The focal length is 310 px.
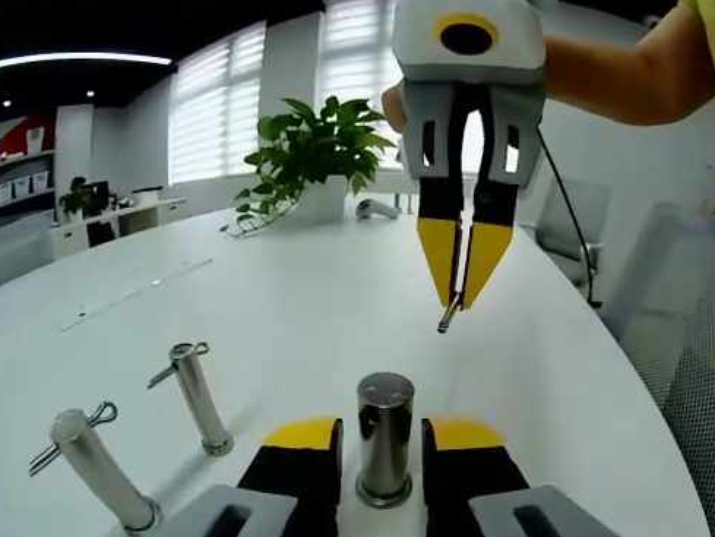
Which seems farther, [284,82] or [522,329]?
[284,82]

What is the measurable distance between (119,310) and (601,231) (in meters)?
1.920

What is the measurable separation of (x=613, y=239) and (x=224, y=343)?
2577 mm

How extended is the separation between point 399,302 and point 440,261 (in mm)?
171

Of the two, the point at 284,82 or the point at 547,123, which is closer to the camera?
the point at 547,123

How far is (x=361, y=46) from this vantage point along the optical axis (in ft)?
7.186

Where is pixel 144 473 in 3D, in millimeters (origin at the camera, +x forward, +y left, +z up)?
(107, 116, -105)

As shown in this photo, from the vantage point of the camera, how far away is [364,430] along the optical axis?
0.097 m

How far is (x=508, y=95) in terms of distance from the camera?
135 millimetres

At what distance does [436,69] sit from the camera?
0.135 metres

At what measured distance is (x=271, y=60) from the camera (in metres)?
2.516

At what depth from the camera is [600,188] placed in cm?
131.3

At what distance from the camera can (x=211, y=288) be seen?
36.5cm

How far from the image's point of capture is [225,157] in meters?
3.065

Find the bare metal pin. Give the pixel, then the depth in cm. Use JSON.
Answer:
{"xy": [385, 410], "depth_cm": 9.0}

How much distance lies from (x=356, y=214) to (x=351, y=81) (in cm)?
202.1

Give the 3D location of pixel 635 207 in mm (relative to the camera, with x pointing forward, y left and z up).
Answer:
(1607, -2101, 511)

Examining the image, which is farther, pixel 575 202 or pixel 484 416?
pixel 575 202
